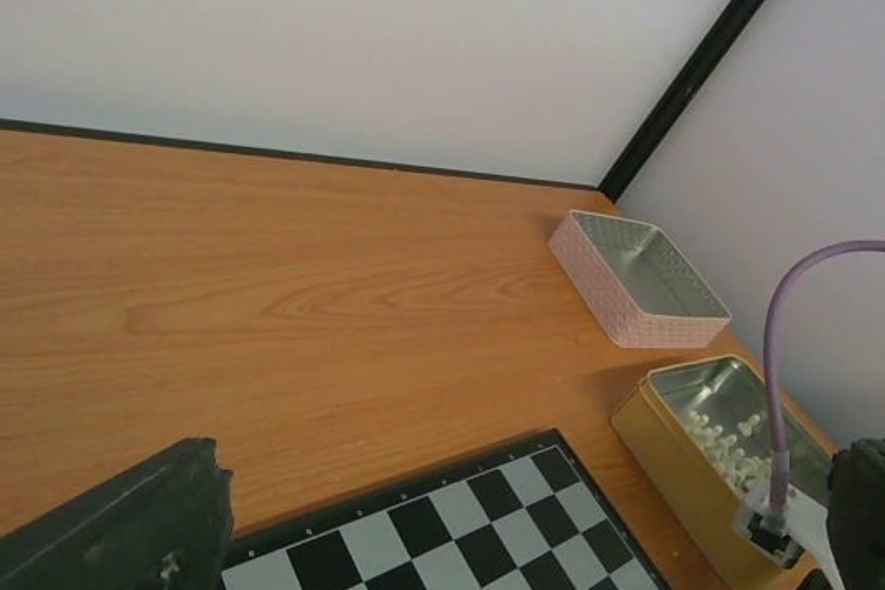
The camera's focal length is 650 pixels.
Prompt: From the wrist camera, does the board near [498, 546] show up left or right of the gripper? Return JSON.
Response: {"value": "left"}

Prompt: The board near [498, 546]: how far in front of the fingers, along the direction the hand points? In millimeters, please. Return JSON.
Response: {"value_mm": 212}

